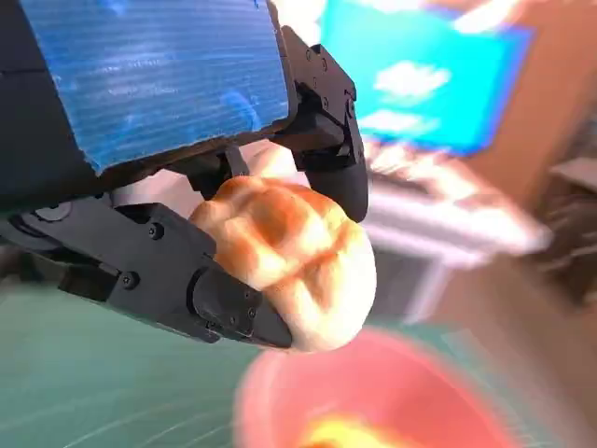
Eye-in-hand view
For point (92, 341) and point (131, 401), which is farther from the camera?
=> point (92, 341)
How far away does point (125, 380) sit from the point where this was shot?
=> 34.1 centimeters
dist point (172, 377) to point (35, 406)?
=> 11.0 centimeters
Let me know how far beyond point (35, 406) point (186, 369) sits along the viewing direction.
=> 7.7 centimeters
